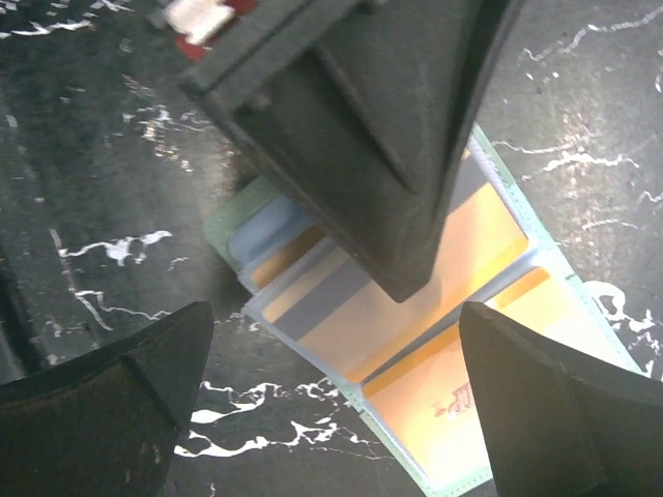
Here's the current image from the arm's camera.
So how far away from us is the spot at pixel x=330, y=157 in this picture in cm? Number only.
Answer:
10.0
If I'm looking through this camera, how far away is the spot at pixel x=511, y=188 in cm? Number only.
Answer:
16.7
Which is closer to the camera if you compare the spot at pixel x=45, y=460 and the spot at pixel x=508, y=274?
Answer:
spot at pixel x=45, y=460
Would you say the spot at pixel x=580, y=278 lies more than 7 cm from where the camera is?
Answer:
yes
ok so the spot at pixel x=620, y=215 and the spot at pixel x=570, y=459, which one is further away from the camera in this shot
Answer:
spot at pixel x=620, y=215
